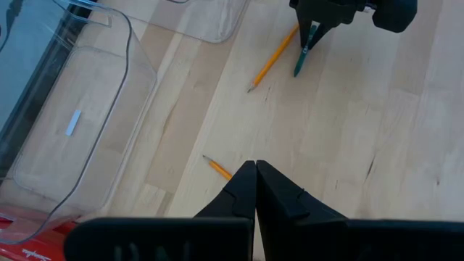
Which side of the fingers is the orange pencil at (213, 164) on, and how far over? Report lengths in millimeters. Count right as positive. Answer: -39
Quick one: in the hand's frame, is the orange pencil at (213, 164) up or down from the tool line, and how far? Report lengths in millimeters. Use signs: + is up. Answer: -94
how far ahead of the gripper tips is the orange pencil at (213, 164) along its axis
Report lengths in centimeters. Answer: 19.2
